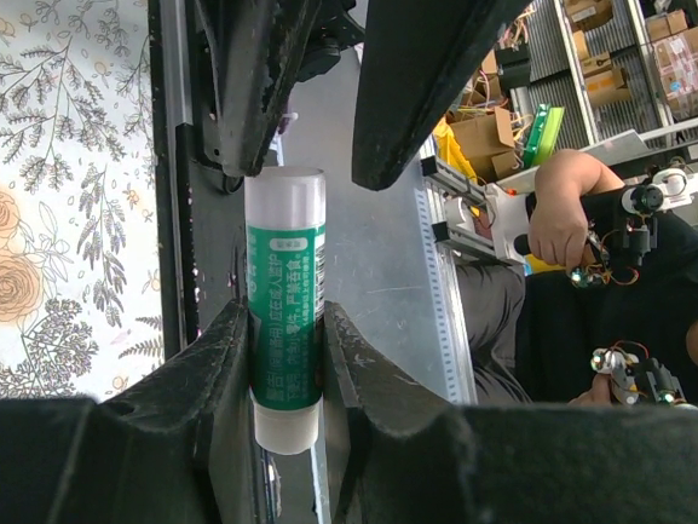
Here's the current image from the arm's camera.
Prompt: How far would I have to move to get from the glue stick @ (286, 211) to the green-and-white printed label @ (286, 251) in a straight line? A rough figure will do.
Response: 9 millimetres

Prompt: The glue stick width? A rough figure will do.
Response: 17 millimetres

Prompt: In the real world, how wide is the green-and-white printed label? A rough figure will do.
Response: 15 millimetres

